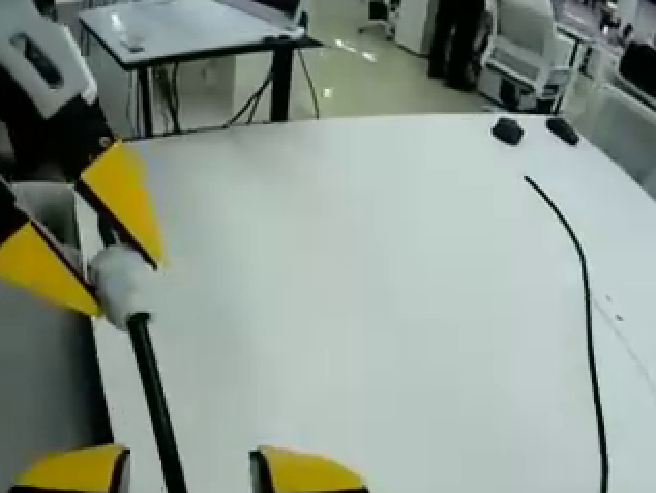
For this image, determine the depth of the gland at 118,286. Measure in centimeters.
approximately 13.1 centimetres
Work out how far the gland at 118,286 is from point 164,270. Measure in centimeters.
approximately 26.5 centimetres
Say how far point 328,276 is from point 166,11. Measure in centimeters.
approximately 50.4 centimetres
What depth does the camera see point 454,77 at? Measure in centimeters.
approximately 345.2 centimetres
Ranking point 361,454 and point 328,276 by distance from the camera, which comes out farther?
point 328,276
I'd like the distance from the camera to point 203,363. Measure in centimeters.
approximately 32.1 centimetres
Report the depth value at point 435,69. Measure in centimeters.
approximately 360.5 centimetres
Depth order question: does point 166,11 come after point 164,270 going away from the camera?
yep
